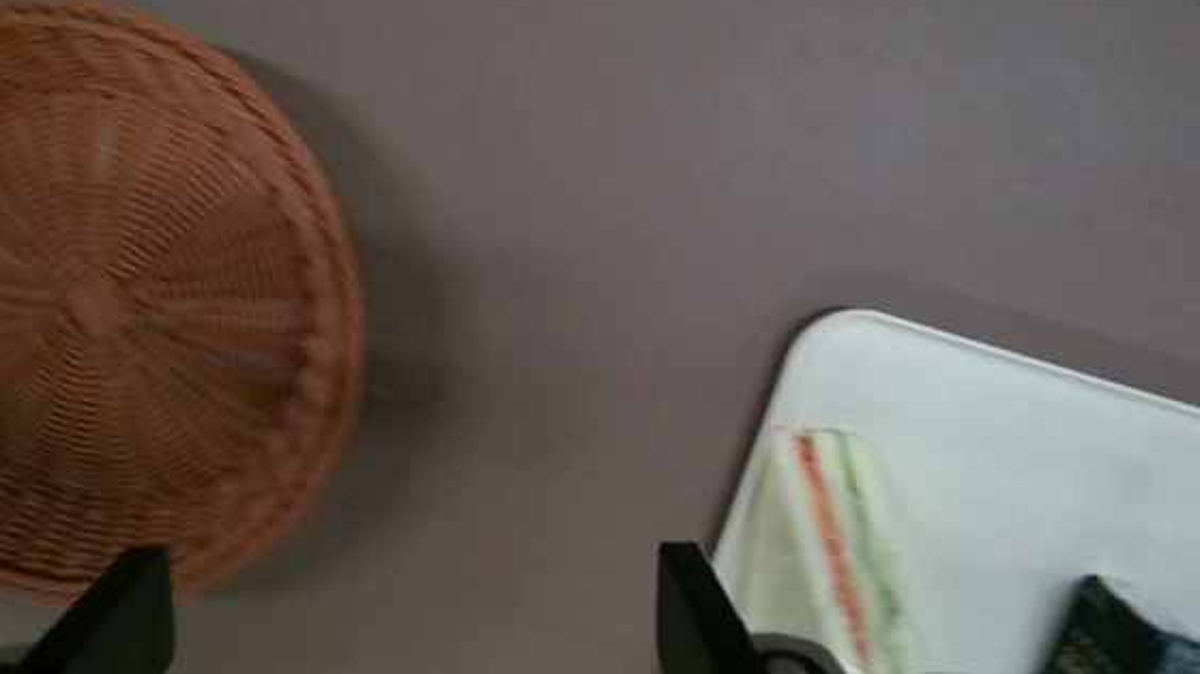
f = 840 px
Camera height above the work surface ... 414 millimetres
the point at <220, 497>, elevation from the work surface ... 28 millimetres
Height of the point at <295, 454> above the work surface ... 39 millimetres
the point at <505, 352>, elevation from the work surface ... 0 millimetres
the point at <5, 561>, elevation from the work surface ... 51 millimetres
